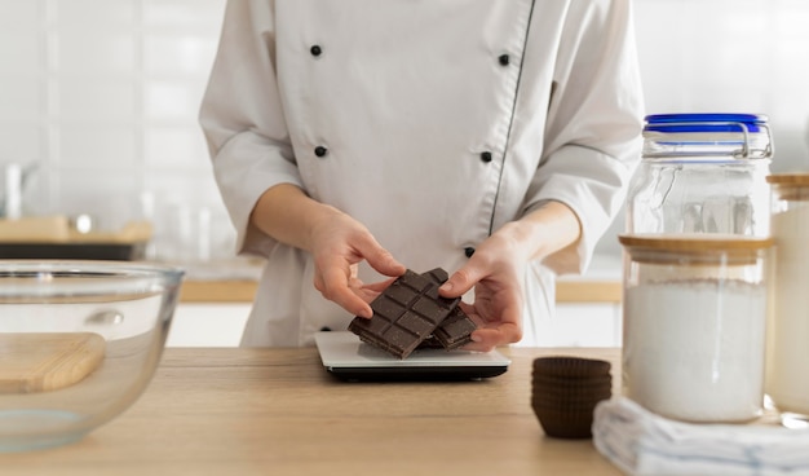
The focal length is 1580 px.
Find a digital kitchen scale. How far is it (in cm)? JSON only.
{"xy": [410, 367], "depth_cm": 138.1}
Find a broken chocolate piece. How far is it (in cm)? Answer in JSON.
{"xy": [405, 313], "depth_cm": 141.8}
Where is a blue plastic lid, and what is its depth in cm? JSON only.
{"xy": [706, 122], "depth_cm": 128.4}
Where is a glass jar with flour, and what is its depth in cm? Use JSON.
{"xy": [695, 325], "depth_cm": 116.5}
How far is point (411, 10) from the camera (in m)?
1.744
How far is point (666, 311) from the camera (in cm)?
117.0
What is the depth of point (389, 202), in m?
1.744
